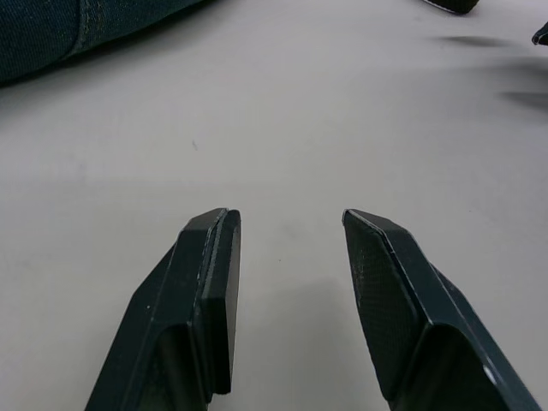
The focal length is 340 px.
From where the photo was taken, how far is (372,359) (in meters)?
0.08

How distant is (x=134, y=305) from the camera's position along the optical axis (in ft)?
0.20

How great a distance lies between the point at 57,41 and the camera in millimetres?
181

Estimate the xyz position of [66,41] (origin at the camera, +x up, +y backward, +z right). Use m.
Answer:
(0.091, -0.185, -0.116)

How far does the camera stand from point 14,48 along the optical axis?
169 millimetres

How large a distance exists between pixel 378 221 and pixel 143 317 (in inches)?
2.19

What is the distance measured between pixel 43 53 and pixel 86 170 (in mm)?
82

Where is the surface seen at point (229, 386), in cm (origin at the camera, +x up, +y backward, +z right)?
(-3.7, -6.8, -0.9)

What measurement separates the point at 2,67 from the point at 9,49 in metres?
0.01

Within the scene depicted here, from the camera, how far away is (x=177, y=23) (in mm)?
251

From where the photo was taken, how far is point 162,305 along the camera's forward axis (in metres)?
0.06

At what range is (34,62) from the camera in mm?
183

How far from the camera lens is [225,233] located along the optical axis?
75 mm

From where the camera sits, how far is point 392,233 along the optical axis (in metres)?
0.07

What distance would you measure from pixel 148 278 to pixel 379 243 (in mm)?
48

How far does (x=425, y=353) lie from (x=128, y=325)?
0.171ft

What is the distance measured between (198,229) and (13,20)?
17.1 cm

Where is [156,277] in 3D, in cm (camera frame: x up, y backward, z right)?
(-1.4, -6.5, -2.3)
